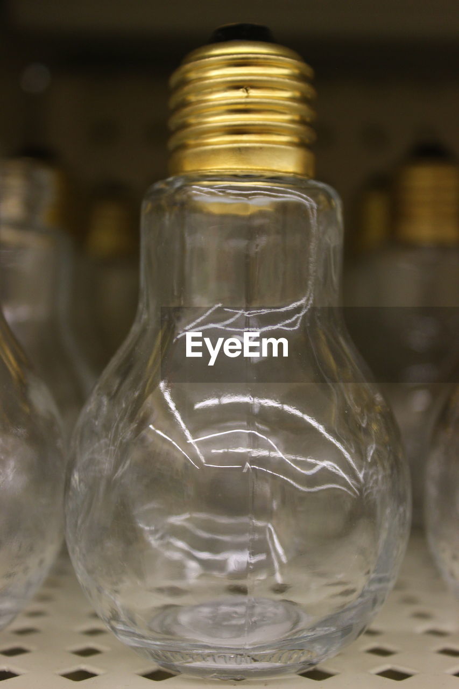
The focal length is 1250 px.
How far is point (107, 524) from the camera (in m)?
0.265
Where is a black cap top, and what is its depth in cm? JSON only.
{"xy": [242, 33], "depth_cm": 27.9}
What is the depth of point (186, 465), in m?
0.264
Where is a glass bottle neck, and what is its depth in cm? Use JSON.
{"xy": [241, 243], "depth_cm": 28.2}
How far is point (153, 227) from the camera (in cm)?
29.3
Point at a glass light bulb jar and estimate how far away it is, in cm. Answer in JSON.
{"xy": [235, 437], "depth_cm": 26.6}
